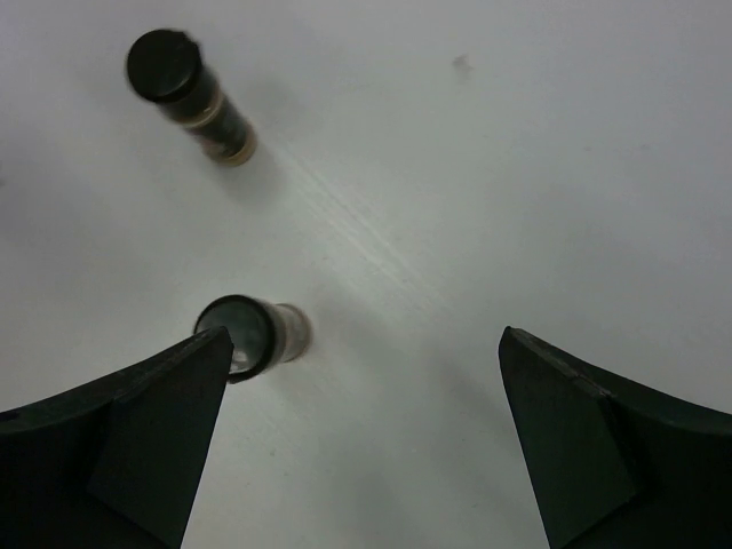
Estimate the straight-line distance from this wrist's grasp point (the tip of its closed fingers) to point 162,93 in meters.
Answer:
0.167

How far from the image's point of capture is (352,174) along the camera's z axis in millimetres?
320

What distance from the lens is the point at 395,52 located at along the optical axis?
32.7cm

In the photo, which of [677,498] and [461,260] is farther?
[461,260]

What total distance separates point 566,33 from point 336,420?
318 mm

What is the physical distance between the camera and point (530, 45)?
1.055ft

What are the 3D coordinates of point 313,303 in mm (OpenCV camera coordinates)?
(-33, 21, 313)

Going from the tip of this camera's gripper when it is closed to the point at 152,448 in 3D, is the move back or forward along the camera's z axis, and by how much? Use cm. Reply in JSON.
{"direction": "back", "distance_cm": 5.1}

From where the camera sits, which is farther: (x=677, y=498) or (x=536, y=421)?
(x=536, y=421)

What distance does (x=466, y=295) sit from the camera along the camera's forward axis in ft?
1.008

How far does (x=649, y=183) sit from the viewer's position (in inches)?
12.08

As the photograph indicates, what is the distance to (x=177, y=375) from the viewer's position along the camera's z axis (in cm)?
11.0

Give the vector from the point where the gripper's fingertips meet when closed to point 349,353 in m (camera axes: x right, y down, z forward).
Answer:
(-0.009, 0.035, 0.159)

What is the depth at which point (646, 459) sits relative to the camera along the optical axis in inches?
2.72

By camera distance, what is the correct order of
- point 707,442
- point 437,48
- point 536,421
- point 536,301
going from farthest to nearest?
point 437,48 → point 536,301 → point 536,421 → point 707,442

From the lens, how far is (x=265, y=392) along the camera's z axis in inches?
12.16

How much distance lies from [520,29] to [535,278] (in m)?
0.181

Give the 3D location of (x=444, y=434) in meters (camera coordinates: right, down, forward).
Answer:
(0.055, 0.107, 0.299)

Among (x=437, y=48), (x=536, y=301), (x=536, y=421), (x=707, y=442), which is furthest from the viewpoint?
(x=437, y=48)

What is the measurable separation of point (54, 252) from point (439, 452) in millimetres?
310

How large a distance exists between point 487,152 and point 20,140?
1.147ft

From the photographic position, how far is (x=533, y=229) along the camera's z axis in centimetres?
30.9

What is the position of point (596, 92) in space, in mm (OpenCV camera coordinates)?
(166, -128, 315)

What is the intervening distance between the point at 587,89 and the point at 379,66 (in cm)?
14.9

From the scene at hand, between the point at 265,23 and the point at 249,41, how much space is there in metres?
0.019

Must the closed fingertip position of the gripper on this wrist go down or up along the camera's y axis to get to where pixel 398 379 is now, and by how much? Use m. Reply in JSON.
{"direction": "down", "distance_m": 0.051}
